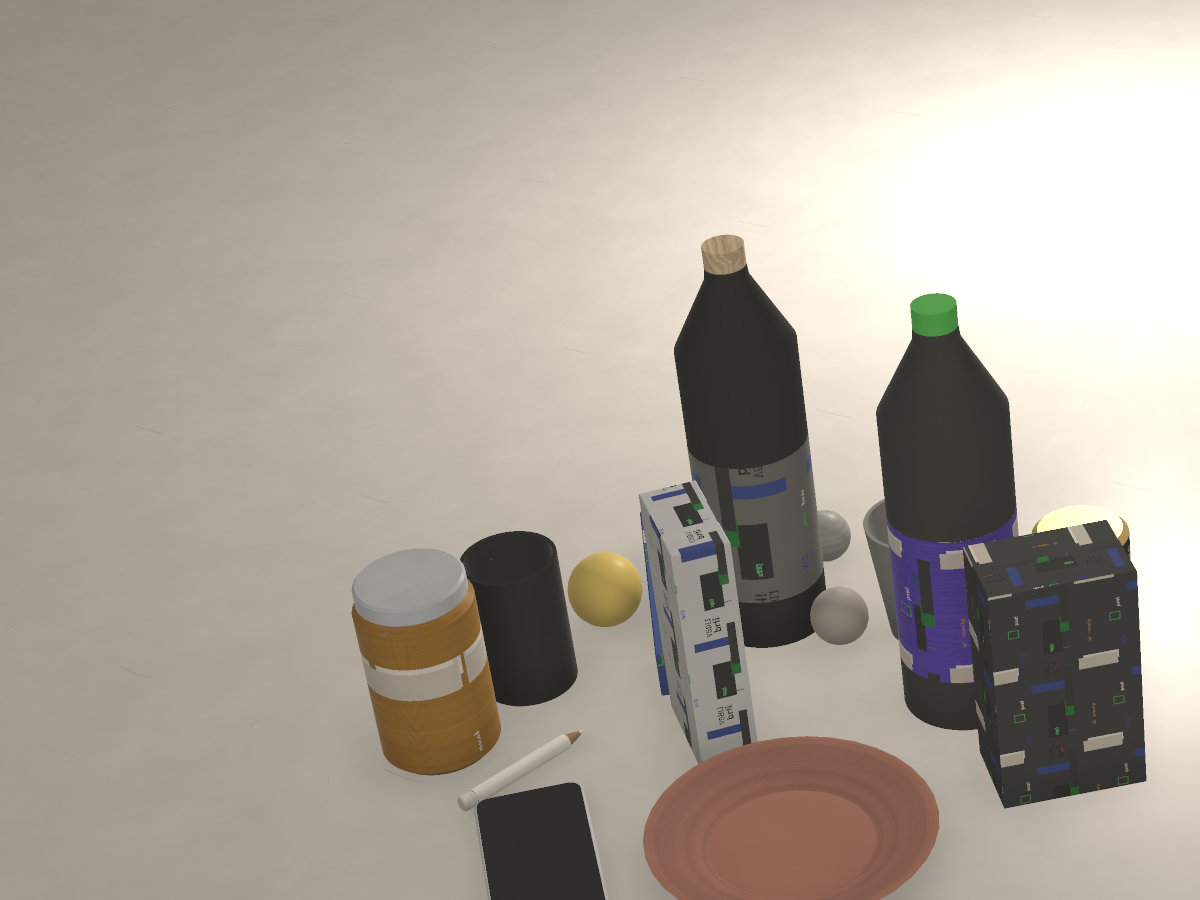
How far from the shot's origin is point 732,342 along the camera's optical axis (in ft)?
5.955

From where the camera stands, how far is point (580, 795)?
1.796m

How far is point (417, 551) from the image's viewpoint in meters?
1.843

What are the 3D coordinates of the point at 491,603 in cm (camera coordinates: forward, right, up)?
(186.9, -7.8, -11.0)

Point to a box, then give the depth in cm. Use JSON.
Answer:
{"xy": [698, 619], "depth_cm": 174.6}

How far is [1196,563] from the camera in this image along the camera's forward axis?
194.8cm

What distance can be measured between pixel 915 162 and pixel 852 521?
67.2 centimetres

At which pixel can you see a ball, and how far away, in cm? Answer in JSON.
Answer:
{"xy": [605, 589], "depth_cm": 194.9}

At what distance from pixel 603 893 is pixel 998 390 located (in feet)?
1.375

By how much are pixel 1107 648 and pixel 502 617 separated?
44.1cm

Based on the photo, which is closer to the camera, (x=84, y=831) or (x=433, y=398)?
(x=84, y=831)

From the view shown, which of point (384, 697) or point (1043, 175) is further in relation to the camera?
point (1043, 175)

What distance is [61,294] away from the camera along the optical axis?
2.643 meters

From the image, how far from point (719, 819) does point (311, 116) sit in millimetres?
1419

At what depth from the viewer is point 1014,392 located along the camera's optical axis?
7.232 feet

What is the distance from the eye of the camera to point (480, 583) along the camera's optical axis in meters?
1.864

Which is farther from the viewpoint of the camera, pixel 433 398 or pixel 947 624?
pixel 433 398

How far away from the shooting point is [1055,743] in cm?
171.1

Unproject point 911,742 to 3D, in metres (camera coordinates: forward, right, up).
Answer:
(1.809, 0.216, -0.202)
